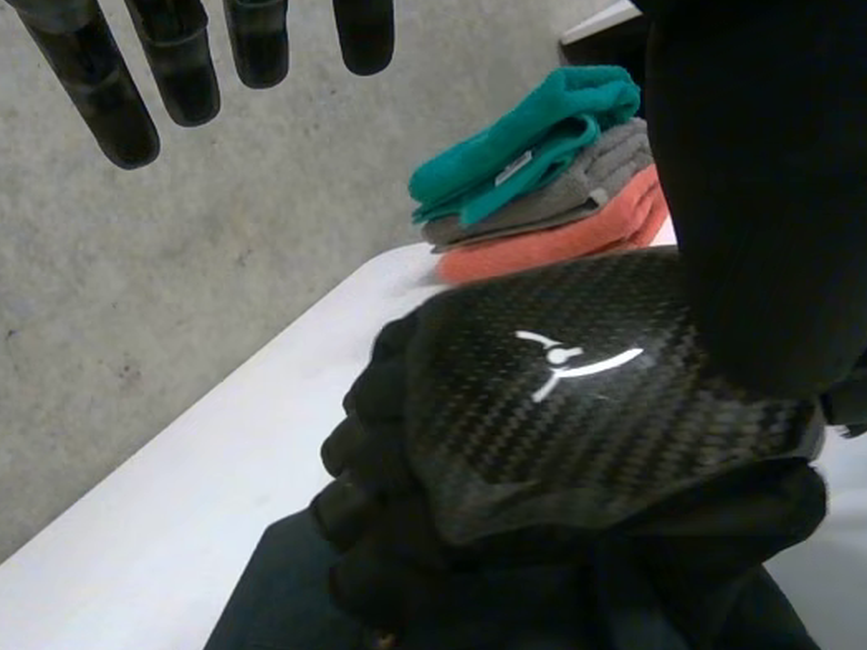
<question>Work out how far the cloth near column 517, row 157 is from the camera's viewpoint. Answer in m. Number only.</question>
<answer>0.586</answer>
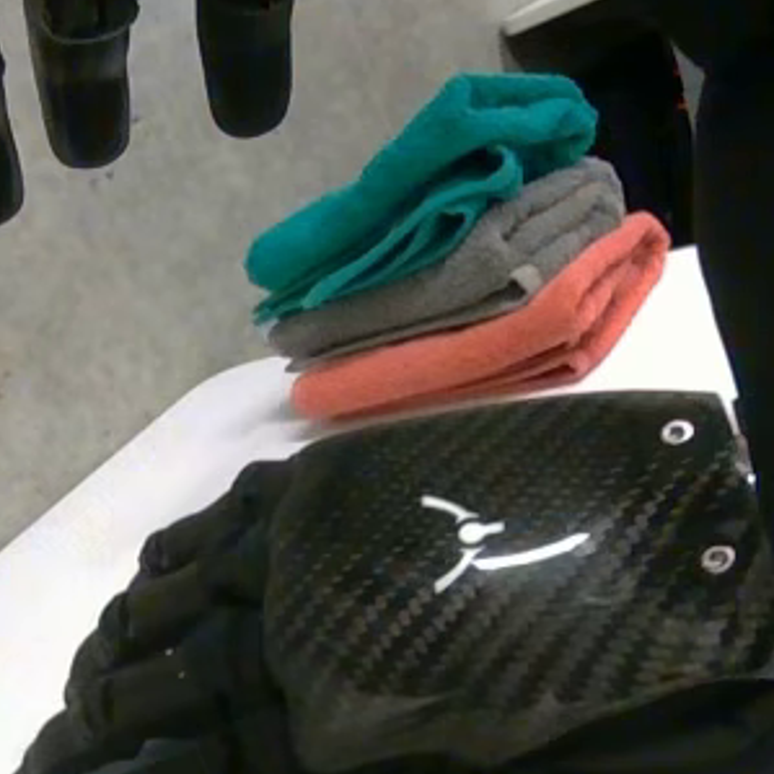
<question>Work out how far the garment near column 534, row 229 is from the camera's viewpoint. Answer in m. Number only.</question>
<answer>0.579</answer>
